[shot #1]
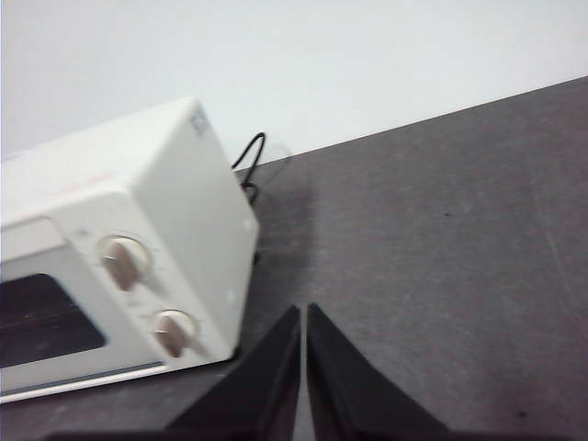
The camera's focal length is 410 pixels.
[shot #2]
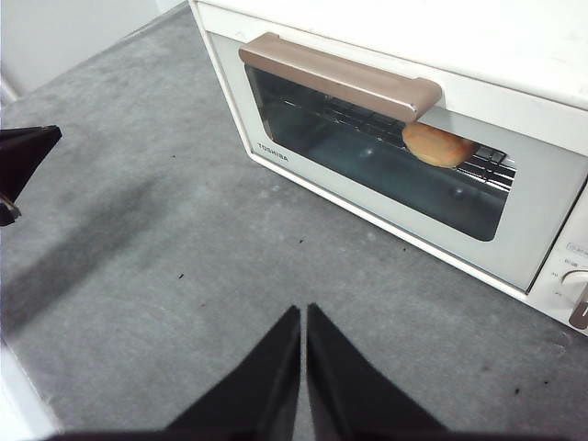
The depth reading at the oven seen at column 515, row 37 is twenty-one centimetres.
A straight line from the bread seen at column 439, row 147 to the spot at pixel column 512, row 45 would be ten centimetres long.
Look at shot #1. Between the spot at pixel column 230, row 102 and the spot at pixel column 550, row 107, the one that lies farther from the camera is the spot at pixel column 230, row 102.
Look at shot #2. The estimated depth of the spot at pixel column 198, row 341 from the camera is thirty-six centimetres.
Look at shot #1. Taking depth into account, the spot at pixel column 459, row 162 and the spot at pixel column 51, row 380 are fifty-four centimetres apart.
